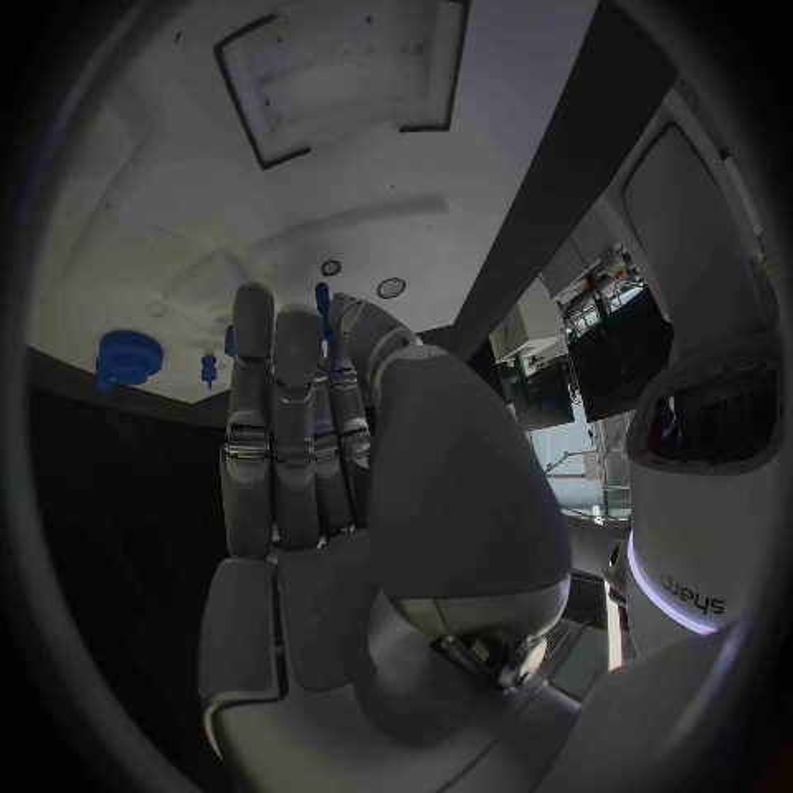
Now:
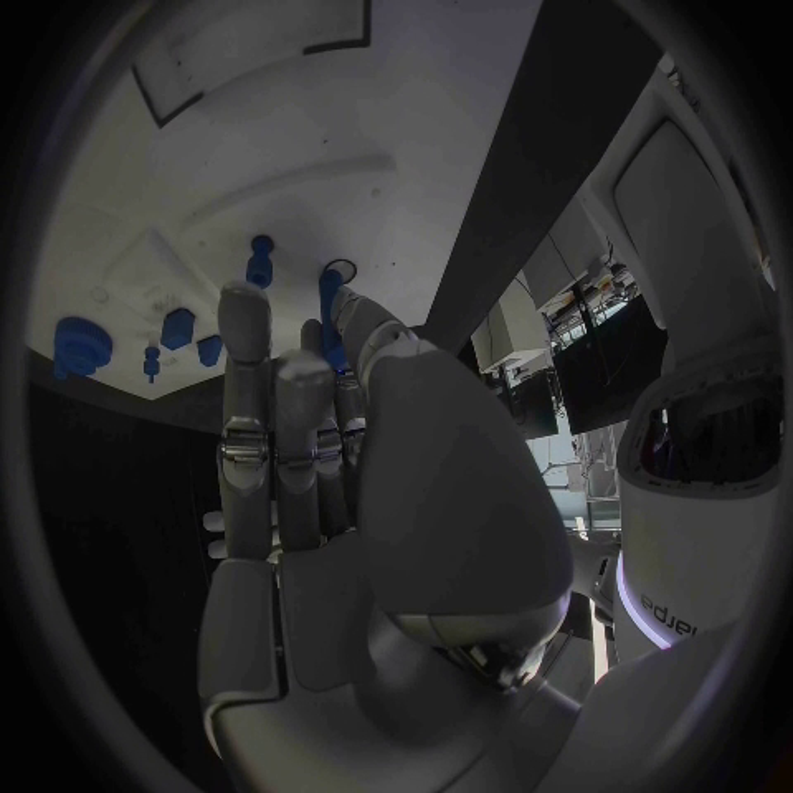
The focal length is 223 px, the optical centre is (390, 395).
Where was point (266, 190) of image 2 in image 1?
[342, 225]
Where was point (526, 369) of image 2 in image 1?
[541, 357]
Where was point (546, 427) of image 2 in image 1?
[562, 415]
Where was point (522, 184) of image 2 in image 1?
[544, 210]
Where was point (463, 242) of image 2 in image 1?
[492, 258]
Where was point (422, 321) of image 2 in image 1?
[450, 322]
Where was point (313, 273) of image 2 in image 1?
[370, 290]
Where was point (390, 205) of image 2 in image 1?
[439, 236]
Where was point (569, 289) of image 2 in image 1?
[582, 278]
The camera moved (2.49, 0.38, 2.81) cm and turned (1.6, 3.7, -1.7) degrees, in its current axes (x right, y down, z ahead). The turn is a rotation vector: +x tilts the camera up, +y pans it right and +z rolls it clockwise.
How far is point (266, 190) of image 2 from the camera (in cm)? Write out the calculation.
Same point in image 1: (342, 225)
Lens distortion: too large to triangulate
Depth by eye ~ 7.3 cm
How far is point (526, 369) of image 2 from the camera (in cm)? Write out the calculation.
Same point in image 1: (541, 357)
Lens distortion: too large to triangulate
Depth by eye ~ 219.8 cm
